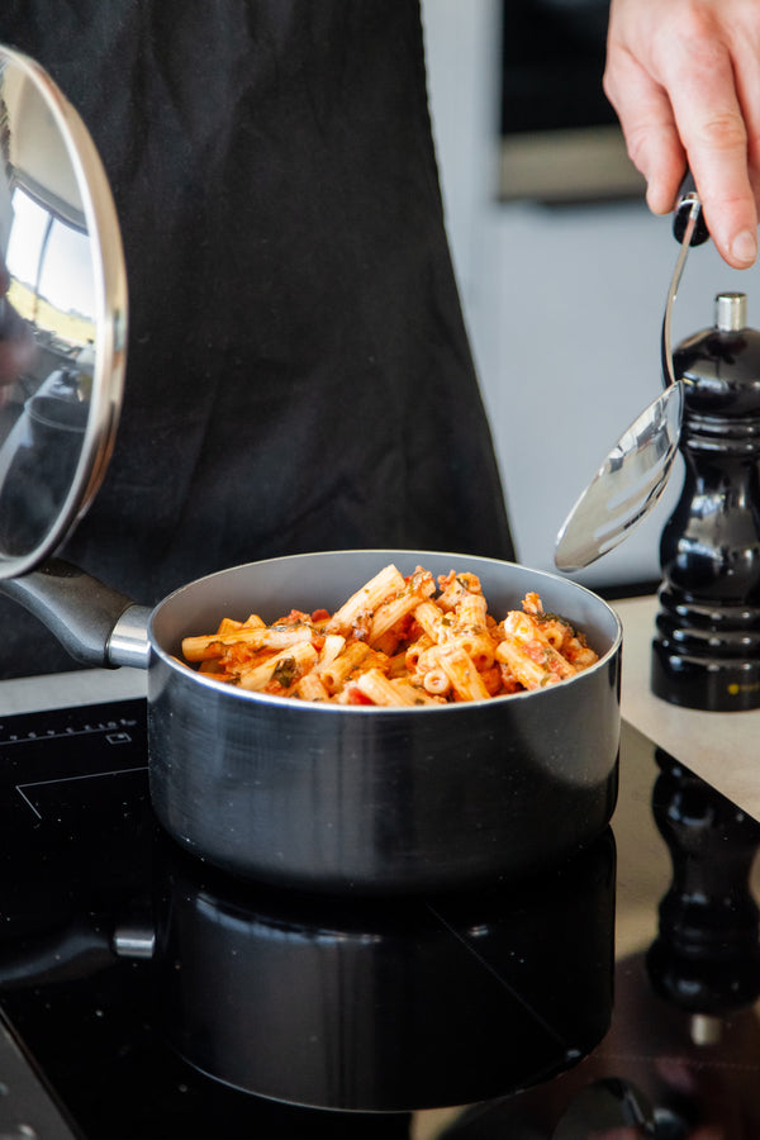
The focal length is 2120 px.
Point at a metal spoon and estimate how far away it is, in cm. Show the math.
Position in the image: (639, 441)
Edge pixels: (589, 563), (688, 175)
Span in the image = √((688 - 589)² + (563 - 175)²) = 400 px
Real span ≈ 18.8 cm
Depth = focal length × real span / span in the image = 2120 × 18.8 / 400 = 99.6 cm
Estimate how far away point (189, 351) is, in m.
1.084
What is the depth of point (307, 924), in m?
0.820
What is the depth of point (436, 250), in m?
1.146
